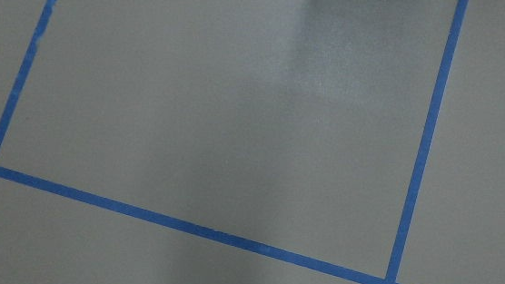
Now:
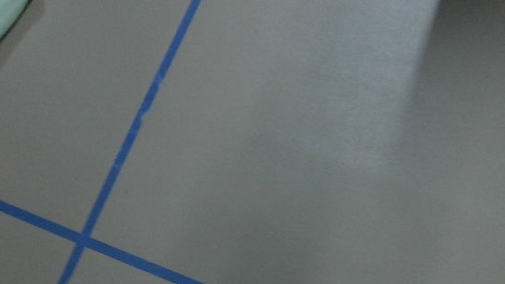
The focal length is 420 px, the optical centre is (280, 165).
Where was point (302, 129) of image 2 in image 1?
[201, 42]
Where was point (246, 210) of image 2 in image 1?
[150, 127]
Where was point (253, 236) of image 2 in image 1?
[159, 151]
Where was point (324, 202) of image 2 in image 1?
[227, 113]
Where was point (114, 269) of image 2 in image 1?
[23, 194]
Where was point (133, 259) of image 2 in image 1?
[40, 183]
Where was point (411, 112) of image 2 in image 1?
[310, 18]
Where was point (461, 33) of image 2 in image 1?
out of view
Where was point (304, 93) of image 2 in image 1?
[202, 5]
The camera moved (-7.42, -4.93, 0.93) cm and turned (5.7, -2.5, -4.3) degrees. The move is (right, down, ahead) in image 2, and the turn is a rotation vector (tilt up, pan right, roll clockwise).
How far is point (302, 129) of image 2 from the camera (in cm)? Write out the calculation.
Match in image 1: (201, 42)
Lens distortion: small
With the camera's turn undone = (201, 42) rotated by (-5.7, 2.5, 4.3) degrees = (229, 82)
Disparity in x = 229 - 302 = -73 px
Pixels from centre = 229 - 280 = -51 px
Depth = (focal length * move right - pixels from centre * move ahead) / disparity = (420 * (-7.42) - (-51) * 0.93) / (-73) = (-3116.4 - (-47.43)) / (-73) = -3068.97 / (-73) = 42.0 cm
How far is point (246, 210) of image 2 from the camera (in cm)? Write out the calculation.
Match in image 1: (150, 127)
Lens distortion: small
With the camera's turn undone = (150, 127) rotated by (-5.7, 2.5, 4.3) degrees = (172, 160)
Disparity in x = 172 - 246 = -74 px
Pixels from centre = 172 - 280 = -108 px
Depth = (focal length * move right - pixels from centre * move ahead) / disparity = (420 * (-7.42) - (-108) * 0.93) / (-74) = (-3116.4 - (-100.44)) / (-74) = -3015.96 / (-74) = 40.8 cm
